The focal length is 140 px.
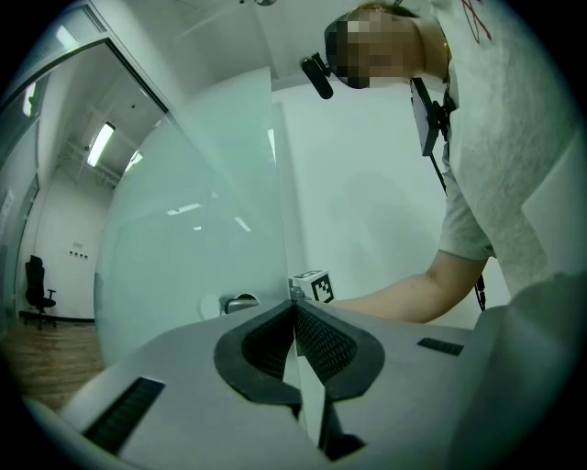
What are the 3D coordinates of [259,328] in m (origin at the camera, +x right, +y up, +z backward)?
(-0.019, -0.052, -0.067)

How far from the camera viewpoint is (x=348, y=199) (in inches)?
19.14

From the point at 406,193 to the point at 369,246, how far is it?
0.28m

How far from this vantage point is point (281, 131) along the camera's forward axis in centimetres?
64.8

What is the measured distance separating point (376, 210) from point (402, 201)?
0.12 m

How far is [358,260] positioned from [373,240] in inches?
3.44

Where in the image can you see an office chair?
(36, 285)

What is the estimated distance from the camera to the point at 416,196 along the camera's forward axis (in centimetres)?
43.7

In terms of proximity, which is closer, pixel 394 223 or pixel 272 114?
pixel 394 223

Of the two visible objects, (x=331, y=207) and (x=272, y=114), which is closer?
(x=331, y=207)

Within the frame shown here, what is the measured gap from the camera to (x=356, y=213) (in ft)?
1.54

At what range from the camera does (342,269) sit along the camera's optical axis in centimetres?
43.4

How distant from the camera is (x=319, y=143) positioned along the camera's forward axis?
0.58 meters

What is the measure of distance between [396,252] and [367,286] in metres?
0.16

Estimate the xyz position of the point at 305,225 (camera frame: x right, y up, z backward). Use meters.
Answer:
(0.046, 0.031, -0.493)

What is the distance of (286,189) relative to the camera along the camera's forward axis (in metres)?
0.55

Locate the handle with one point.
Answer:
[241, 302]

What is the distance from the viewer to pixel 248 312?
0.271 feet

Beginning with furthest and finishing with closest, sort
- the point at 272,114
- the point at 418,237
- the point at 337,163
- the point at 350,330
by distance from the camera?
the point at 272,114 → the point at 337,163 → the point at 418,237 → the point at 350,330
